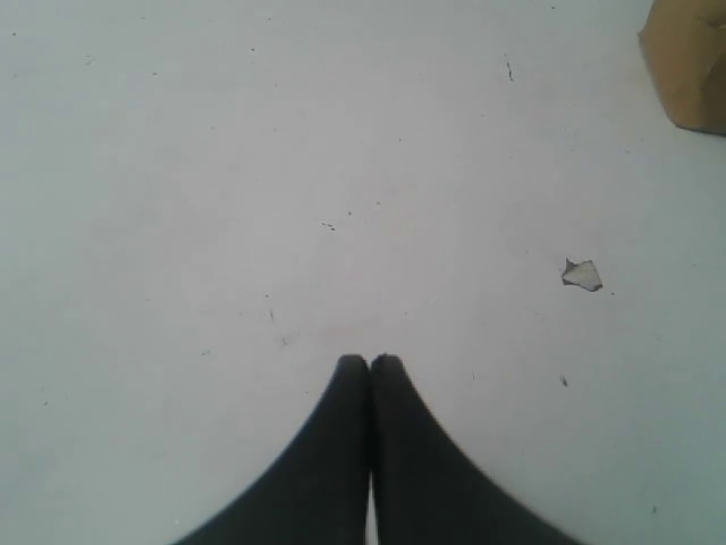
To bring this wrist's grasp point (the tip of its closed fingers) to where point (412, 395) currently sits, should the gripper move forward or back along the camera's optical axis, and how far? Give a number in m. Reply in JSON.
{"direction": "back", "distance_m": 0.023}

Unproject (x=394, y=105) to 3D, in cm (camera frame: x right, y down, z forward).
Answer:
(2.4, -10.2, 40.0)

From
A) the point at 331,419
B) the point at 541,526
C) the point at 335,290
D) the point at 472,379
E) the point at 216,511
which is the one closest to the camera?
the point at 541,526

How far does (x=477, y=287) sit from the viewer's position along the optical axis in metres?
0.29

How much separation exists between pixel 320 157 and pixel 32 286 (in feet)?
0.57

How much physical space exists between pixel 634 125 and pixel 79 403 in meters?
0.38

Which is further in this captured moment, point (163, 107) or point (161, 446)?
point (163, 107)

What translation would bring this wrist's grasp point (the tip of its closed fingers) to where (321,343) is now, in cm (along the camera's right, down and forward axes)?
(-2.0, 1.3, 13.9)

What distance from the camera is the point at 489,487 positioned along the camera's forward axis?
71 mm

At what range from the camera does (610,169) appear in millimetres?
358

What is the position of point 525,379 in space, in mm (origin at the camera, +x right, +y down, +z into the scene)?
(73, 59, 250)

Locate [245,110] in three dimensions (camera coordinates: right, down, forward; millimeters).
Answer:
(-80, -94, 387)

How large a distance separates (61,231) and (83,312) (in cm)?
6.2

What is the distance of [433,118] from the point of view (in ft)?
1.28

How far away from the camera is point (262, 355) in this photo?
25.2 centimetres

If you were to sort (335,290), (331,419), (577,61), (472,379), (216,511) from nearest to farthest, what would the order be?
1. (331,419)
2. (216,511)
3. (472,379)
4. (335,290)
5. (577,61)

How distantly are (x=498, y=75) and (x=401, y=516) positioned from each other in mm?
415

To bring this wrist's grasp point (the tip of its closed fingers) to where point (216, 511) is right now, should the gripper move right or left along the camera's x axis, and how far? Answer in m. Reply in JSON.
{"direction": "left", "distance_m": 0.055}

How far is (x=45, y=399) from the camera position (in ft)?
0.77

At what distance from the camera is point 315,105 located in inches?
15.59

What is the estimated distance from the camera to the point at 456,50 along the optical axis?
0.46 meters

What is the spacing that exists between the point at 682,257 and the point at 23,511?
328 millimetres

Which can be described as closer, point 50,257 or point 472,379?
point 472,379

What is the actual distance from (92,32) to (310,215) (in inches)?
10.81

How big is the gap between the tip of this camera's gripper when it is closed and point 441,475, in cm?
4.7

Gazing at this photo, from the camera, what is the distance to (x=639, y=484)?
21.9cm

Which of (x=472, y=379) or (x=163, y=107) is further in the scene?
(x=163, y=107)
